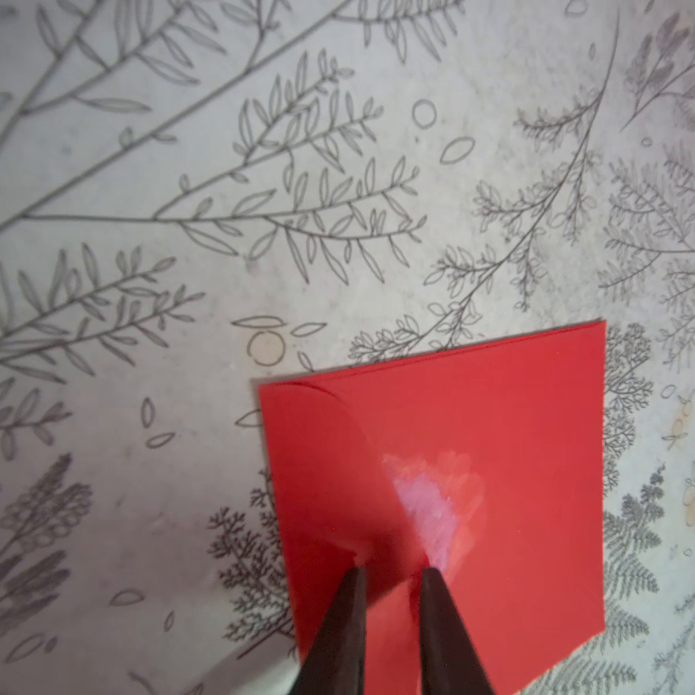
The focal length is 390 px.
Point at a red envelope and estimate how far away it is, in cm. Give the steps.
Position in the image: (519, 432)
Opposite edges: (430, 353), (476, 646)
Size in the image = sqrt((476 - 430)**2 + (646 - 353)**2) = 297 px
Real size ~ 8.5 cm
Depth = focal length * real size / size in the image = 390 * 8.5 / 297 = 11.2 cm
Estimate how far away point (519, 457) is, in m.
0.116
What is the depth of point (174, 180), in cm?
7.0
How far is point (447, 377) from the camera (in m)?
0.101
